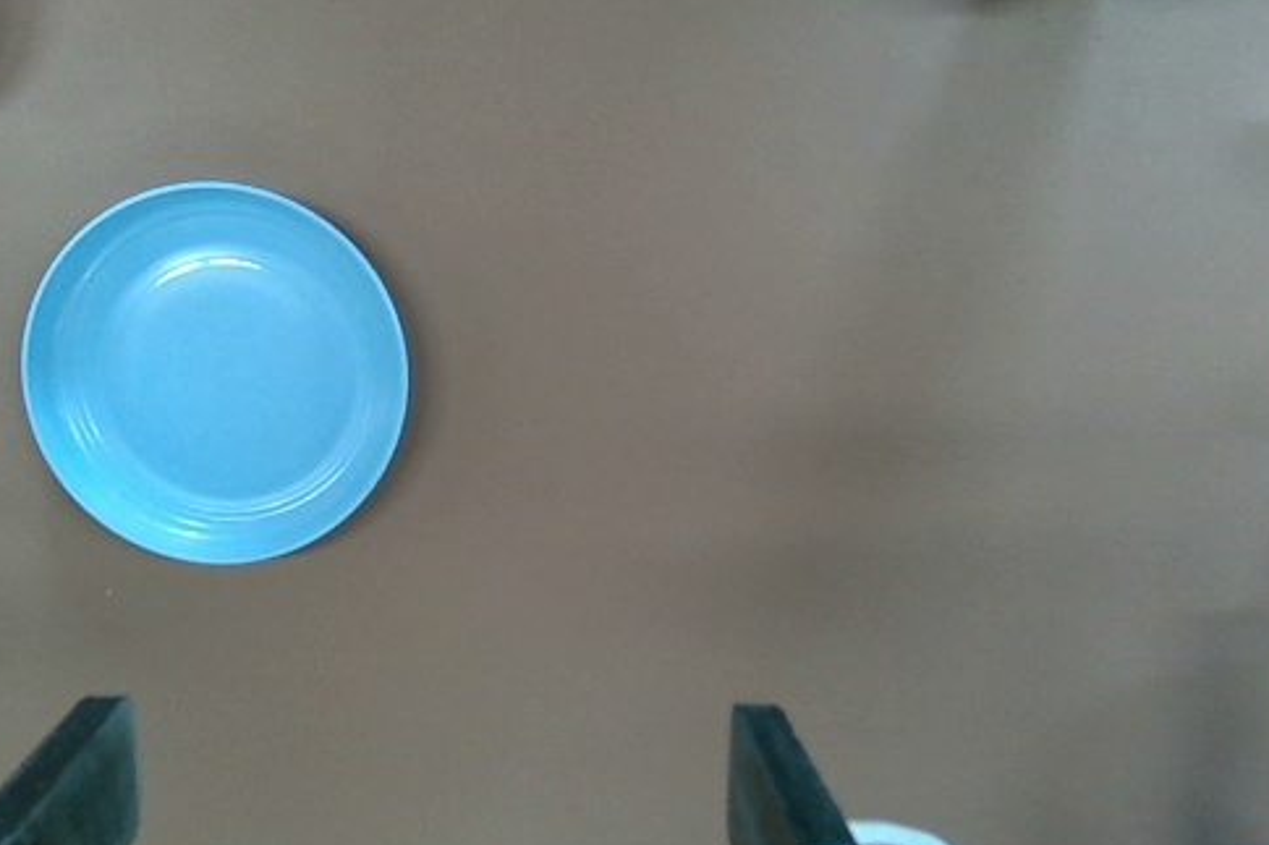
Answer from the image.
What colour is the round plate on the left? Light blue
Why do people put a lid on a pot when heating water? A lid keeps the heat in, so the water boils sooner.
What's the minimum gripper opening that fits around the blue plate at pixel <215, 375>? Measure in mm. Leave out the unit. 200
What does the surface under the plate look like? It is a plain, smooth, brownish-grey surface with some soft shadows.
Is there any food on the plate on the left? No, that plate is empty.
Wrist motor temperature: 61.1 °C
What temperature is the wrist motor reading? 61.1 °C
